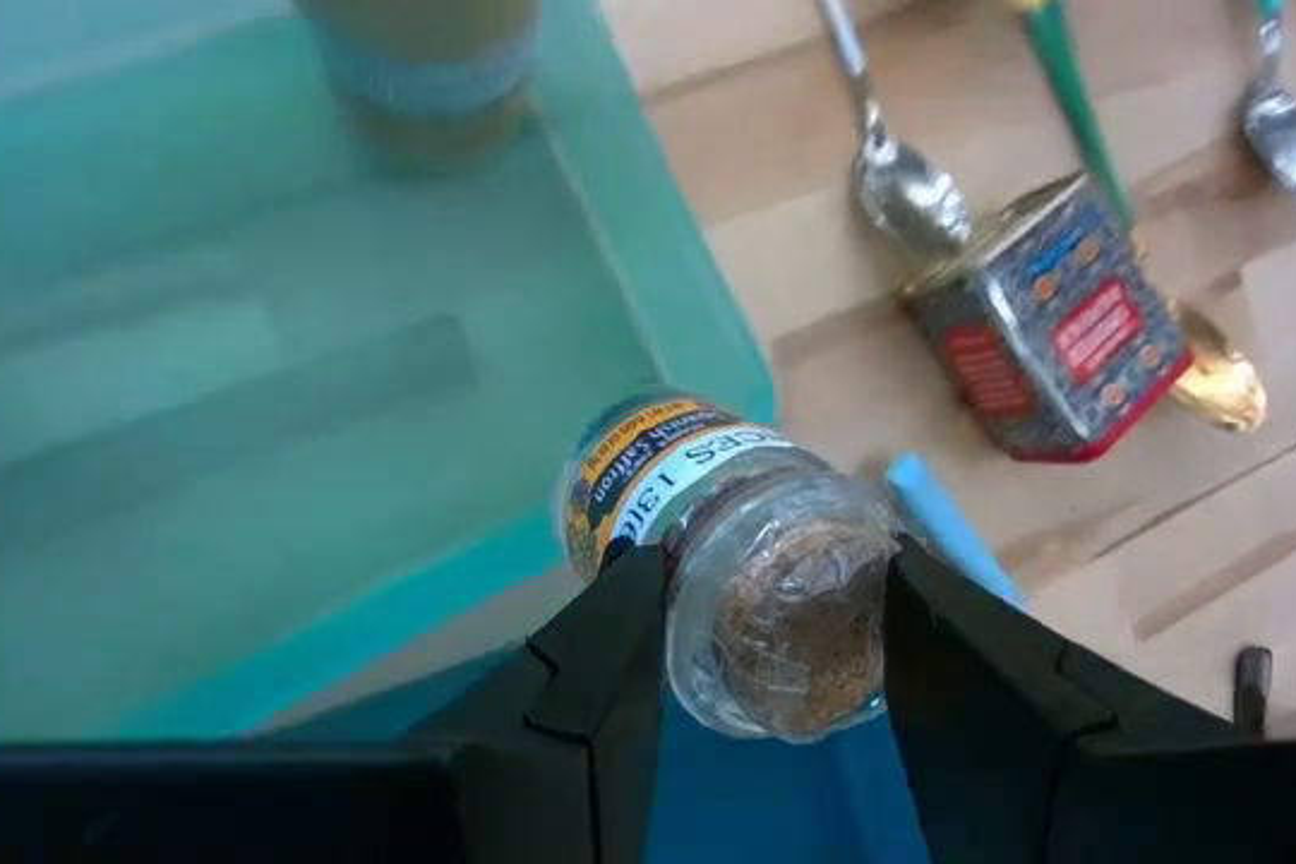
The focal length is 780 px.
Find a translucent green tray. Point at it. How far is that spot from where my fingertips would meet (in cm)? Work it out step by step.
Where the fingertips would meet: pixel (775, 575), depth ~ 11.0 cm
Translucent green tray: pixel (282, 351), depth ~ 23.1 cm
Ahead = object depth - fingertip depth = 23.1 - 11.0 = 12.1 cm
Right of the fingertips ~ -13.6 cm
Down from the fingertips ~ -4.5 cm
Total distance = sqrt(ahead**2 + right**2 + down**2) = sqrt(12.1**2 + (-13.6)**2 + (-4.5)**2) = 18.8 cm
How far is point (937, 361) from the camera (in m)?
0.295
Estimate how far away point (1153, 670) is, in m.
0.327
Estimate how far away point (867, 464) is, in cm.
28.7
